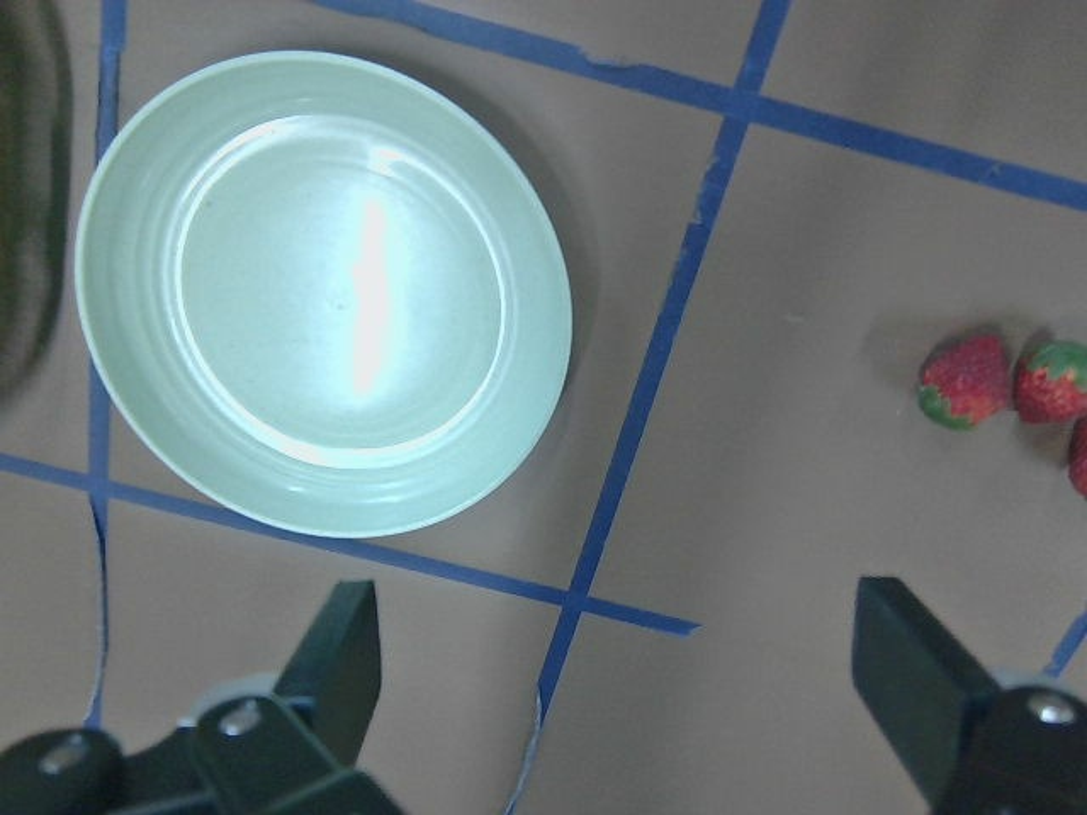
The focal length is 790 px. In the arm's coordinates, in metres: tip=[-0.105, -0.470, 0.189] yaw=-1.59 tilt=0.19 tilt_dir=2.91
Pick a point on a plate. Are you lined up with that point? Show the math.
Plate: pixel (323, 287)
Where the gripper would land: (610, 322)
Offset right in the picture: about -0.118 m
Offset up in the picture: about 0.018 m
Picture right, in the arm's axes = (cos(yaw), sin(yaw)) = (cos(-1.59), sin(-1.59)) = (-0.019, -1.000)
Picture up, in the arm's axes = (-sin(yaw), cos(yaw)) = (1.000, -0.019)
Move = offset right * picture right + offset up * picture up = -0.118 * (-0.019, -1.000) + 0.018 * (1.000, -0.019) = (0.020, 0.118) m
Target = tip + move = (-0.105, -0.470) + (0.020, 0.118) = (-0.085, -0.352) m
Length of the move = sqrt(0.020^2 + 0.118^2) = 0.120 m
Lined up (within 0.02 m)? 0.120 >= 0.02, so no
